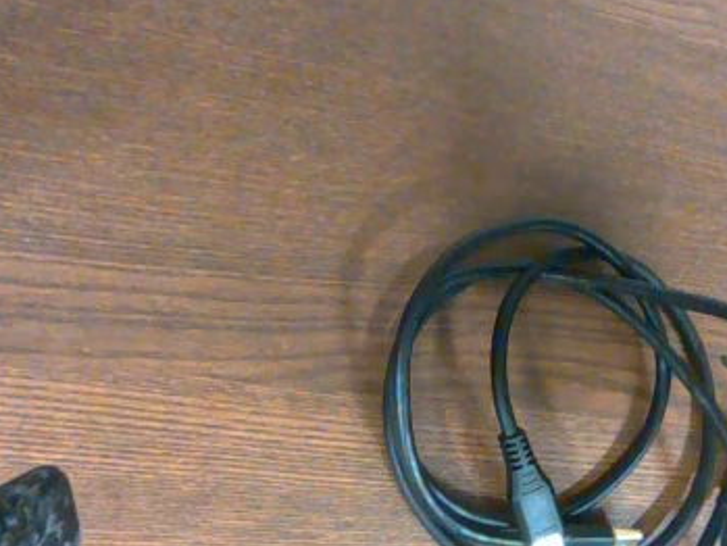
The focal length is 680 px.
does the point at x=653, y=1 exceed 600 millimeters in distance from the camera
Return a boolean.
false

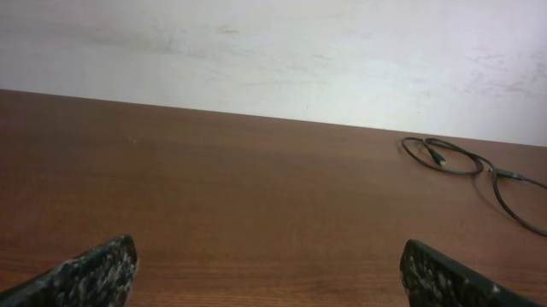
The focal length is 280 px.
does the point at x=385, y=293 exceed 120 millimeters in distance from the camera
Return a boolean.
true

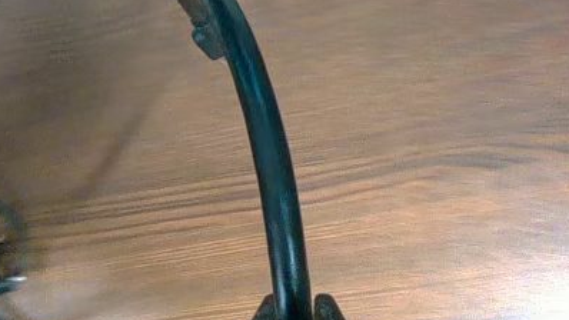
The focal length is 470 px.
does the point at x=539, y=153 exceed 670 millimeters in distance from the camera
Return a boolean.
false

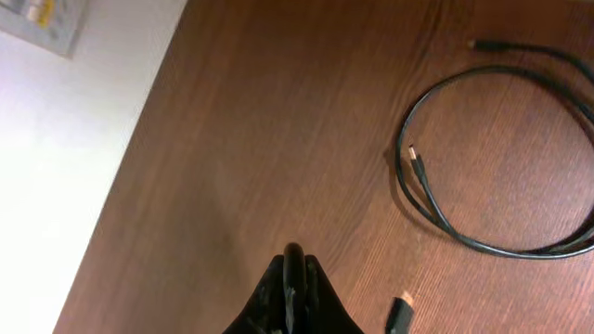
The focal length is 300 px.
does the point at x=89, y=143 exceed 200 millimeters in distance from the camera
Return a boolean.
true

